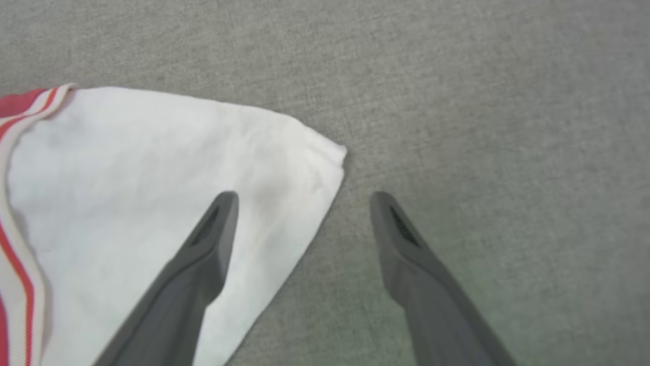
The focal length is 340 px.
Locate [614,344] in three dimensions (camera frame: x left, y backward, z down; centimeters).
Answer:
(-9.8, -11.4, 5.4)

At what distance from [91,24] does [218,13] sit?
6.5 centimetres

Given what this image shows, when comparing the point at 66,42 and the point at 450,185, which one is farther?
the point at 66,42

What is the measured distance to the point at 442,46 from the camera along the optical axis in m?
0.14

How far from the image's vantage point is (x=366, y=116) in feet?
0.43

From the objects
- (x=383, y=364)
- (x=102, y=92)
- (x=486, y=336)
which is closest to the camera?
(x=486, y=336)

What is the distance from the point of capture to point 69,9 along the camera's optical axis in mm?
154

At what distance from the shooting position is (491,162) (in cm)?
12.7

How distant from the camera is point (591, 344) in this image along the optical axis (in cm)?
11.5

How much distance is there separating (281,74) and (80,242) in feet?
0.36

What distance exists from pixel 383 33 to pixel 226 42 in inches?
2.65

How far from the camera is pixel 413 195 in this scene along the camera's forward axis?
0.13 meters

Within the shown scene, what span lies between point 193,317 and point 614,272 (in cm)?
13.7

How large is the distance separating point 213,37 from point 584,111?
15.2cm

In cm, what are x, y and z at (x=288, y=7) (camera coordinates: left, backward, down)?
(1.6, -14.4, -7.7)

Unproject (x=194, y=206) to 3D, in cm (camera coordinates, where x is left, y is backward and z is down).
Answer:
(5.2, -12.9, 0.9)

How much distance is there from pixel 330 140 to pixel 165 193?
0.228 ft

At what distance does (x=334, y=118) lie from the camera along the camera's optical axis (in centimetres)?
13.3

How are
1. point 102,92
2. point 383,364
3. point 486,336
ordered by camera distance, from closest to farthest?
1. point 486,336
2. point 383,364
3. point 102,92

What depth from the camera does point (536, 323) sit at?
117mm

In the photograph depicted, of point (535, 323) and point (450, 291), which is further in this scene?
point (535, 323)

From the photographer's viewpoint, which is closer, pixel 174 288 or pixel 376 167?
pixel 174 288

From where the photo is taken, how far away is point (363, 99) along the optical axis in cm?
13.3
